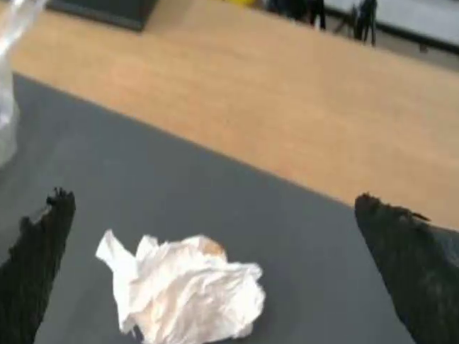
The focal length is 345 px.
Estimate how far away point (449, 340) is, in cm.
8.5
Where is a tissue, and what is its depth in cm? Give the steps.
Location: (185, 290)
Edge pixels: (112, 290), (265, 298)
Size in pixels = sqrt((265 - 112)**2 + (298 - 290)**2) = 153 px
Real size ~ 9.0 cm
Depth = focal length * real size / size in pixels = 345 * 9.0 / 153 = 20.3 cm
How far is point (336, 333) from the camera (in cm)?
22.9
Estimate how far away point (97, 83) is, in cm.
35.2
